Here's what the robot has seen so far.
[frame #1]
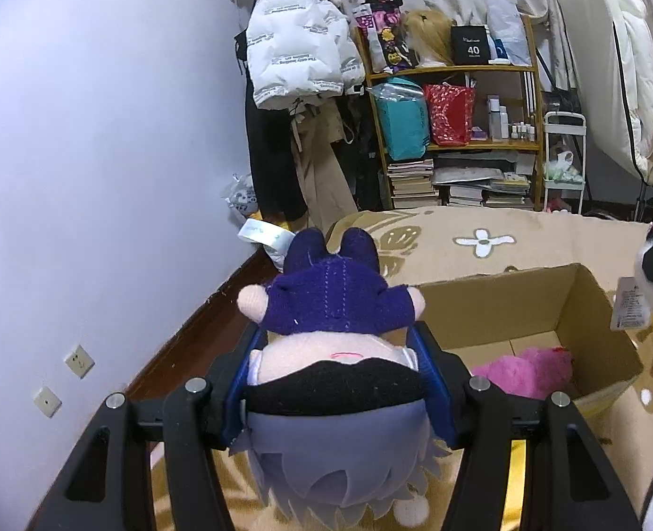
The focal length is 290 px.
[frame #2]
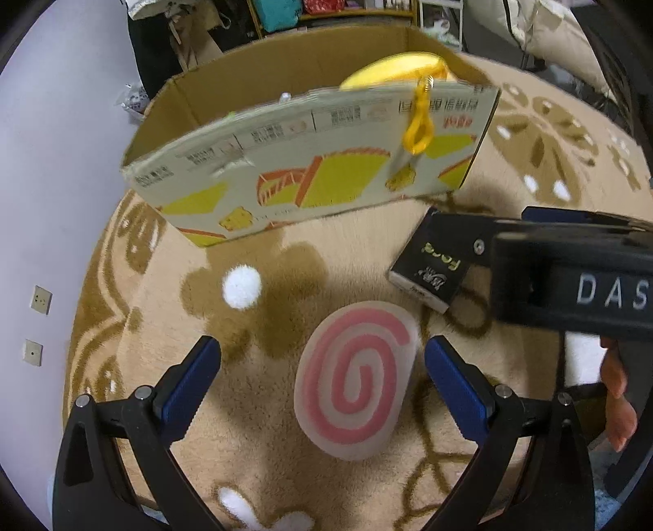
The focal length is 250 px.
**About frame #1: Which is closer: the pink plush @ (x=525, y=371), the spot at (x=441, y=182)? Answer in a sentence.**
The pink plush @ (x=525, y=371) is closest.

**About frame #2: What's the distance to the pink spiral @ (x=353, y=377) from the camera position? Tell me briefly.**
10.6 cm.

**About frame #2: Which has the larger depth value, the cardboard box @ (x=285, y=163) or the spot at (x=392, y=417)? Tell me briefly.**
The cardboard box @ (x=285, y=163), by depth.

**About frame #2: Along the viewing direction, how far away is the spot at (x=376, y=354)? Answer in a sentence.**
That's 10.8 cm.

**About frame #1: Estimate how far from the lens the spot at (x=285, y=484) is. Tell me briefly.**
Roughly 7.4 cm from the viewpoint.

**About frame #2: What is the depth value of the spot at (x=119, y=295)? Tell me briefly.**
Looks like 21.3 cm.

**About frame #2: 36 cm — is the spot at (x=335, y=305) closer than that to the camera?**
yes

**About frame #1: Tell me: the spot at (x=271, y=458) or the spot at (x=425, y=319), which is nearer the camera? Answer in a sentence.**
The spot at (x=271, y=458) is nearer the lens.

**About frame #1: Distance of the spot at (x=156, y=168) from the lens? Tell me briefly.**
87.2 cm.

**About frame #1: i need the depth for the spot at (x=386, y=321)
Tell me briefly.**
Roughly 10.6 cm from the viewpoint.

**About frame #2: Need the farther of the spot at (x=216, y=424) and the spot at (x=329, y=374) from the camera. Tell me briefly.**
Probably the spot at (x=216, y=424).

